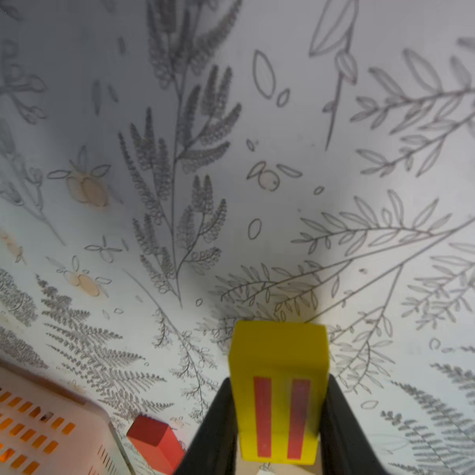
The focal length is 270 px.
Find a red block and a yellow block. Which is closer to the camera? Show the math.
Red block: pixel (151, 436), depth ≈ 20.0 cm
Yellow block: pixel (278, 353), depth ≈ 7.4 cm
Comparison: 7.4 < 20.0
Closer: yellow block
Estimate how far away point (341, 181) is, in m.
0.071
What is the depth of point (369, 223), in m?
0.074
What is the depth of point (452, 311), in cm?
8.1
